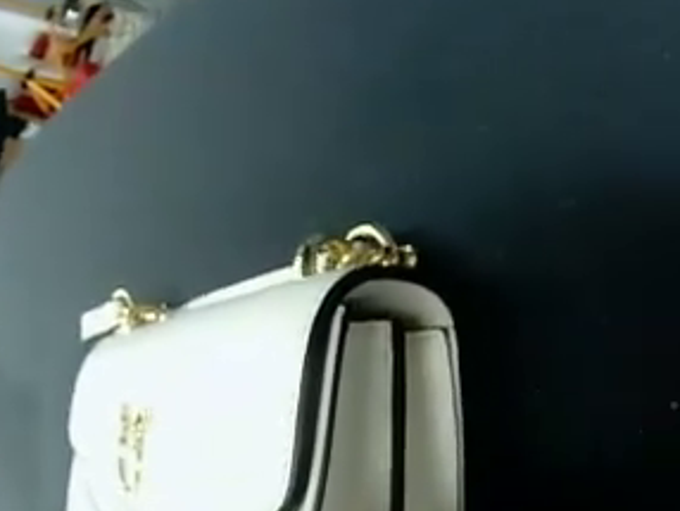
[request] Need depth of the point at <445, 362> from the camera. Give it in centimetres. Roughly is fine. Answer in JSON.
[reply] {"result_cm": 14}
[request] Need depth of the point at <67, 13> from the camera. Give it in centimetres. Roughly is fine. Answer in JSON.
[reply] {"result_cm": 168}
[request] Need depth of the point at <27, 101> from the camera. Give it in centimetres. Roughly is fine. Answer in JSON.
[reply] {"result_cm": 284}
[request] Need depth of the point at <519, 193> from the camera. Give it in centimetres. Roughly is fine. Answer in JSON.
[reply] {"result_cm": 15}
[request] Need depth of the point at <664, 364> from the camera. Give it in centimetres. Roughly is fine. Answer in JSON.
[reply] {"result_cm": 11}
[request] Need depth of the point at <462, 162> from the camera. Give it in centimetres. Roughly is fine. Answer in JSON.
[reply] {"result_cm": 17}
